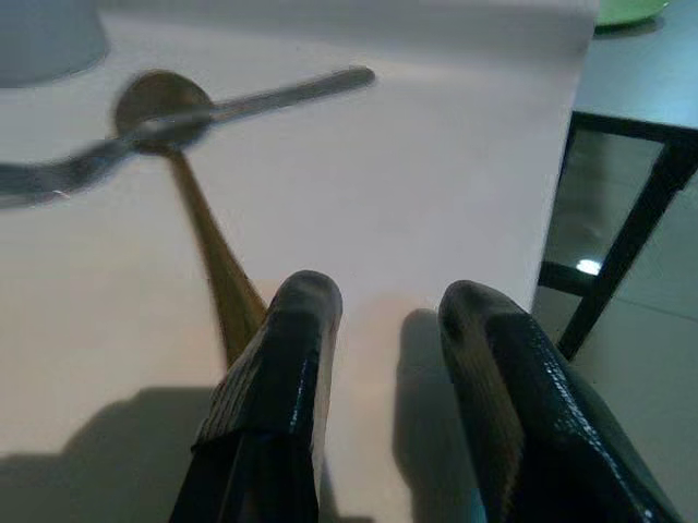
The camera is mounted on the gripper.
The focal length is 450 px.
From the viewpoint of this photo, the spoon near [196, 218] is 0.149 m away.
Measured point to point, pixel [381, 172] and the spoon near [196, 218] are 0.069 m apart.
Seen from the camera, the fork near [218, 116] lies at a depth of 0.194 m.
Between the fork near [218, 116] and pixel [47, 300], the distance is 0.105 m.
